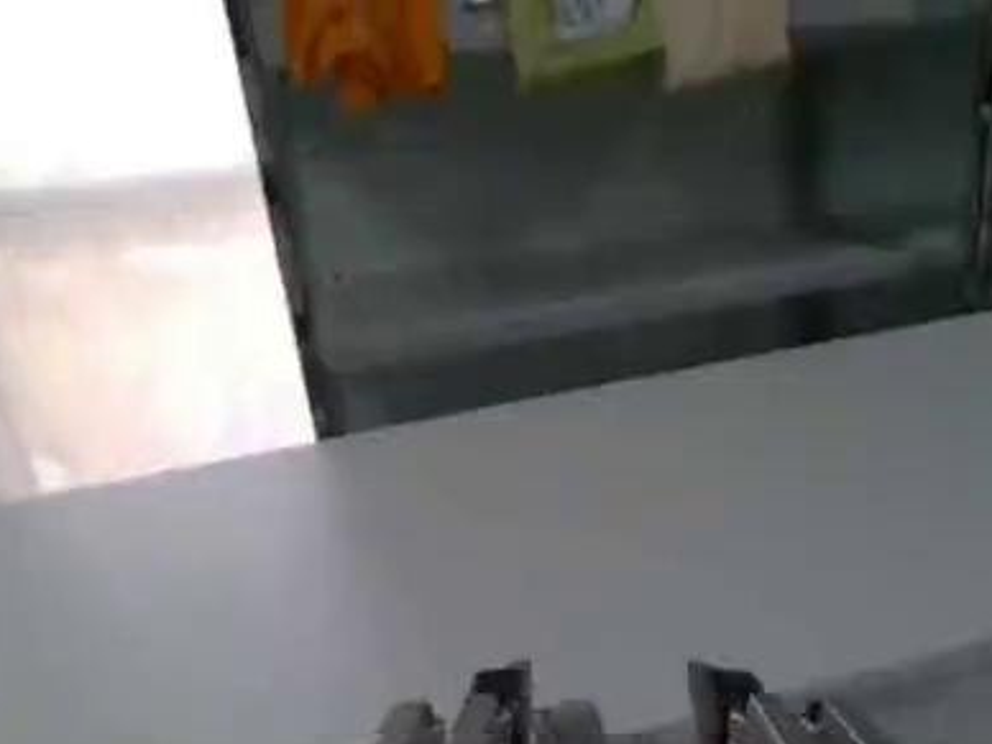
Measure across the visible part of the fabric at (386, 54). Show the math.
True size ≈ 17.8 cm
Edge pixels: (290, 54), (446, 54)
Size in the image = 446 − 290 = 156 px
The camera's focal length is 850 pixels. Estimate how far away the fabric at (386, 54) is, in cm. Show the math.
Distance = focal length × true size ÷ size in the image = 850 × 17.8 ÷ 156 = 97.0 cm
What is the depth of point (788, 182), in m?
1.58
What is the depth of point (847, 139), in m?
1.42
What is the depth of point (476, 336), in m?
1.12
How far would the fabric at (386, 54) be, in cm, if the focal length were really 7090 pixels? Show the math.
Distance = focal length × true size ÷ size in the image = 7090 × 17.8 ÷ 156 = 809.0 cm
